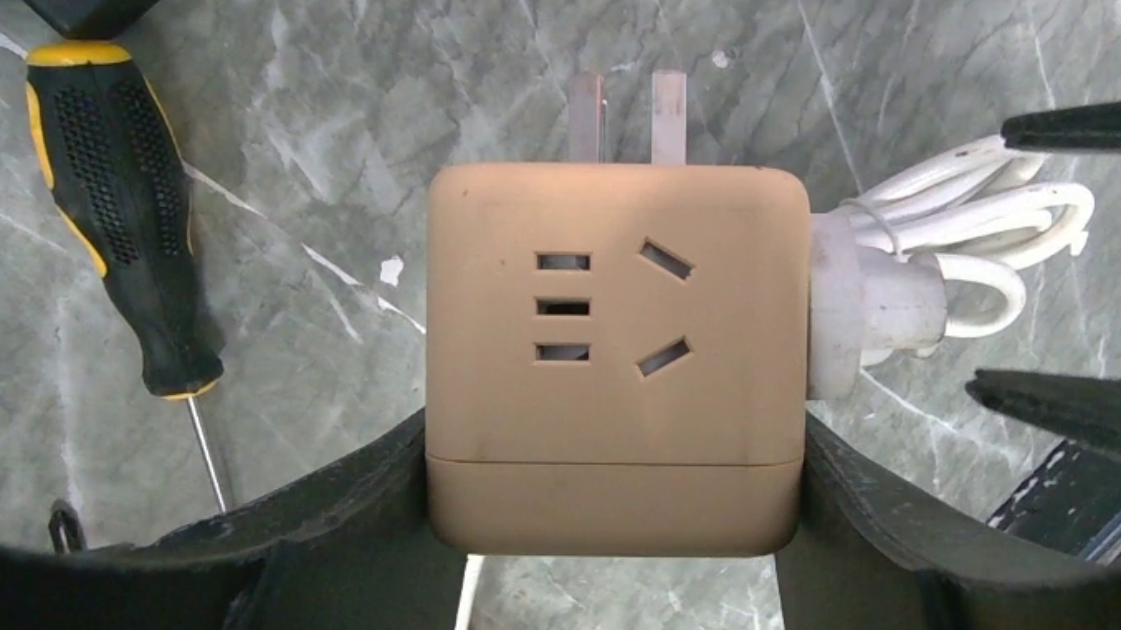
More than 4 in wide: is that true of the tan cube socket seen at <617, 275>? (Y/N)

N

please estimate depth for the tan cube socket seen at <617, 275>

0.10 m

